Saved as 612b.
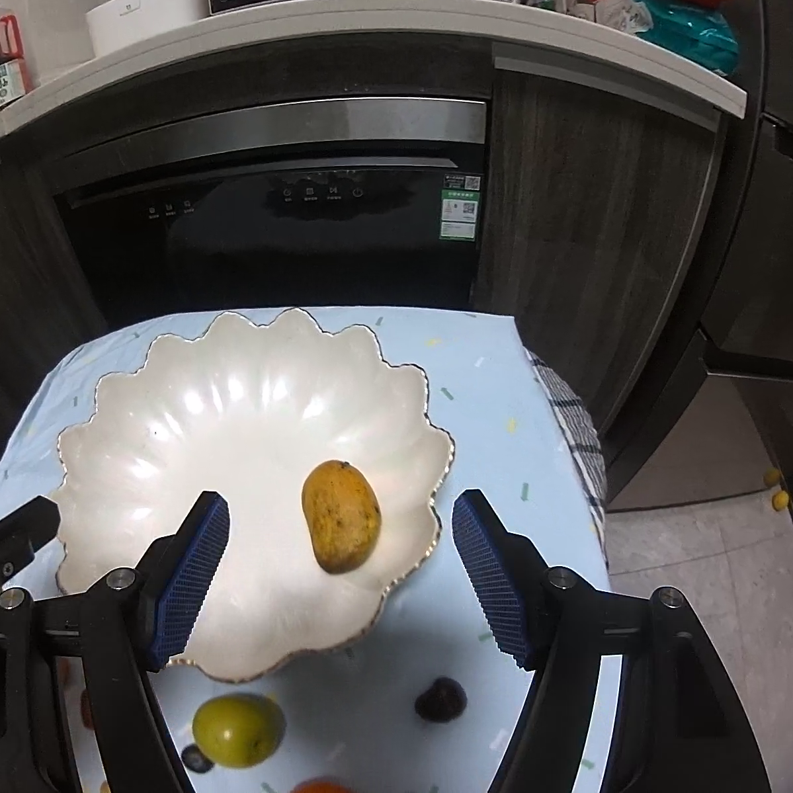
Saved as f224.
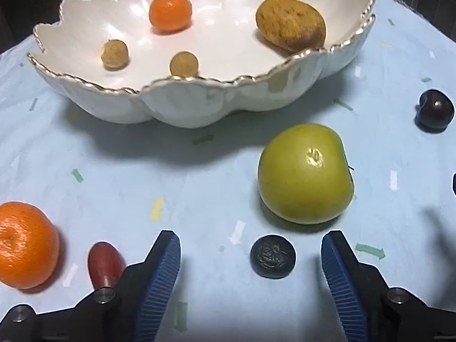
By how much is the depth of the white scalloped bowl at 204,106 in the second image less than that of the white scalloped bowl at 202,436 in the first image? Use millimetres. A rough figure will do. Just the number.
184
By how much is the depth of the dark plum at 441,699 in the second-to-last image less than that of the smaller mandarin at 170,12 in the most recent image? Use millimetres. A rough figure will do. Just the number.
94
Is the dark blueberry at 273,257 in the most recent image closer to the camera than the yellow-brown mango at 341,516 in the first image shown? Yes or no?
yes
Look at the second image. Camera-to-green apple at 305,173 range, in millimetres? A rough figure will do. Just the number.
127
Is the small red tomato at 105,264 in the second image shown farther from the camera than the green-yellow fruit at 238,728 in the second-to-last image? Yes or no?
no
